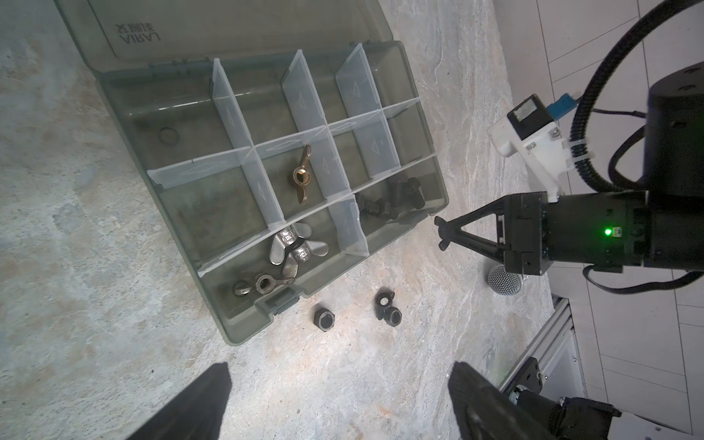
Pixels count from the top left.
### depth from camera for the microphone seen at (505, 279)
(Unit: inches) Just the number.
16.7

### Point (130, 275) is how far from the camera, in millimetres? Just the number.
200

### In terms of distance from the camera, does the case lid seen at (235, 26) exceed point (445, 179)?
No.

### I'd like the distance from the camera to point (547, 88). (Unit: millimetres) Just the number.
527

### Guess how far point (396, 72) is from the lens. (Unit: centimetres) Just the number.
30.9

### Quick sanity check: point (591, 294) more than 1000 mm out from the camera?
No.

